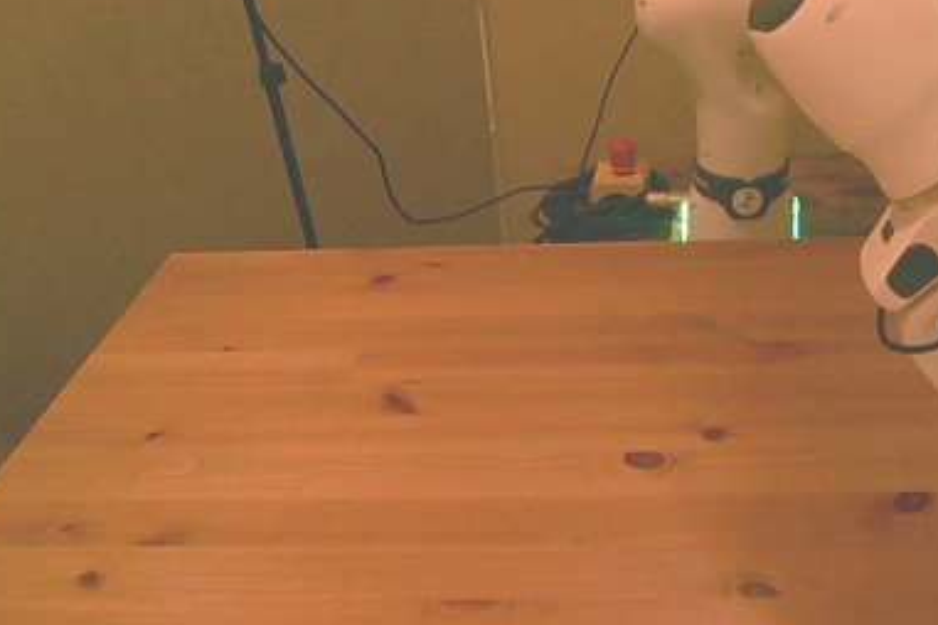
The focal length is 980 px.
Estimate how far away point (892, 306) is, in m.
0.538
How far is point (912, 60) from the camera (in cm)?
47.6
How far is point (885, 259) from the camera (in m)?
0.539
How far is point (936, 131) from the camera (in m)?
0.489
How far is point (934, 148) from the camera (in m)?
0.492
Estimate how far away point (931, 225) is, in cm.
51.2
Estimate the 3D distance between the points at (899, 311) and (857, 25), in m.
0.163
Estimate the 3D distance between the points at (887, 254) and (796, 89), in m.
0.106
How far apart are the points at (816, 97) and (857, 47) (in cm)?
3.4
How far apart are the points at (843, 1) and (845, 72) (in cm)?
3.4
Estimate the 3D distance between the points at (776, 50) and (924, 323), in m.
0.176
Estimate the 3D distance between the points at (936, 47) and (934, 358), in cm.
17.7
